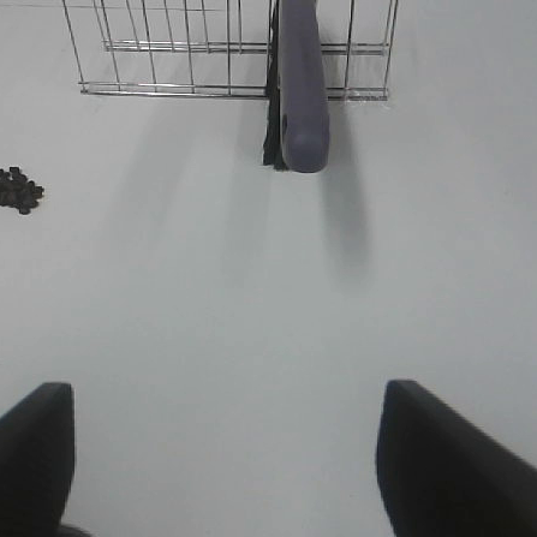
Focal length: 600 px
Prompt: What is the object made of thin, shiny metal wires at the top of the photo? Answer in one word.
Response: Basket

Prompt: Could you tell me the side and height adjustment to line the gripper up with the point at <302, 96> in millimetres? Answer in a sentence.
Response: Depth aside, aligning with the point at <302, 96> needs a move of 49 millimeters to the right and 41 millimeters up.

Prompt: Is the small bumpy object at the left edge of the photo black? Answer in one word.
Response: Yes

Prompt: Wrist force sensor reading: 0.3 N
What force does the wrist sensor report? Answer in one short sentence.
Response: The wrist sensor reports a force of 0.3 N.

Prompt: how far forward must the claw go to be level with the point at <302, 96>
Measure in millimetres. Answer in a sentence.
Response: The forward distance from the fingertips along the gripper's pointing direction to the point at <302, 96> is 254 millimeters.

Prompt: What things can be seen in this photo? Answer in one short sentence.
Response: A wire rack, a long dark purplish-grey object, a small bumpy black object and dark gripper fingers are on or above a pale surface.

